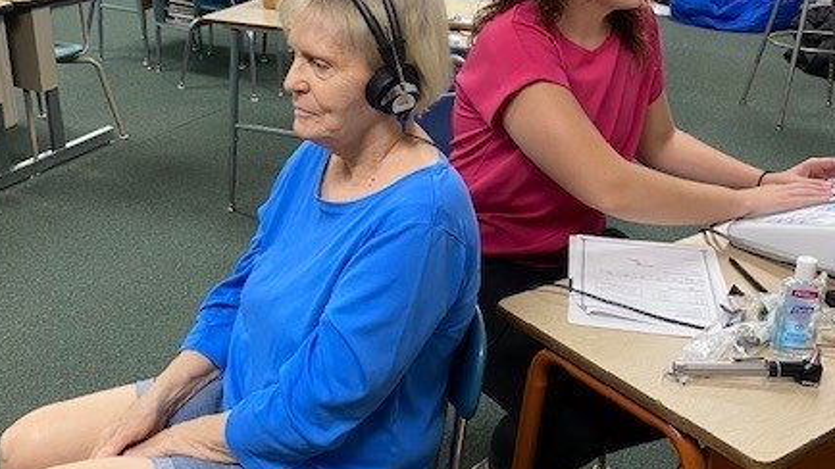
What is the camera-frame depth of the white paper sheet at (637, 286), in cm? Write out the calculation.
Edge pixels: (567, 280), (727, 293)
True span across the view ≈ 24.8 cm
Span in pixels = √((727 - 567)² + (293 - 280)²) = 161 px
Focal length ≈ 940 px
Depth = focal length × true span / span in pixels = 940 × 24.8 / 161 = 144.8 cm
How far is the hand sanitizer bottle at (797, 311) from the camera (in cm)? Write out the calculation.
Edge pixels: (804, 255), (790, 354)
True span across the view ≈ 13.4 cm
Span in pixels = √((804 - 790)² + (354 - 255)²) = 100 px
Depth = focal length × true span / span in pixels = 940 × 13.4 / 100 = 126.0 cm
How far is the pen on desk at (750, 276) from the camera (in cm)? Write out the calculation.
Edge pixels: (728, 258), (766, 294)
True span across the view ≈ 8.3 cm
Span in pixels = √((766 - 728)² + (294 - 258)²) = 52 px
Depth = focal length × true span / span in pixels = 940 × 8.3 / 52 = 150.0 cm
